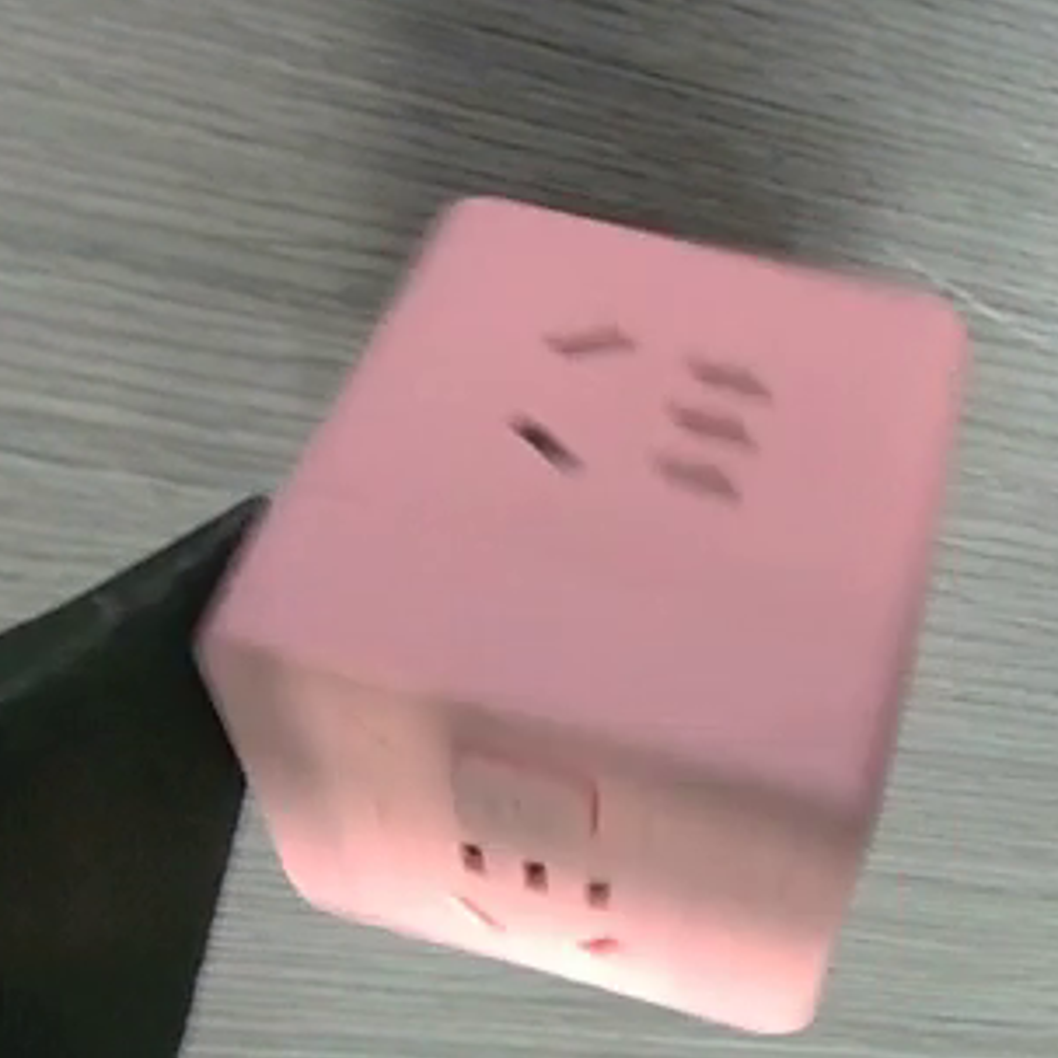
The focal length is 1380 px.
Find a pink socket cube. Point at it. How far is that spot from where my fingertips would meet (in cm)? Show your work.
Where the fingertips would meet: at (702, 542), depth ≈ 14.9 cm
Pink socket cube: at (605, 612), depth ≈ 11.2 cm
Forward = object depth − fingertip depth = 11.2 − 14.9 = -3.7 cm
Right of the fingertips ≈ -0.7 cm
Down from the fingertips ≈ 0.1 cm
Distance = √(forward² + right² + down²) = √((-3.7)² + (-0.7)² + 0.1²) = 3.8 cm
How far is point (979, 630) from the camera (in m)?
0.217
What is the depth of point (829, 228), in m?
0.182
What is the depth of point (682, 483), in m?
0.117
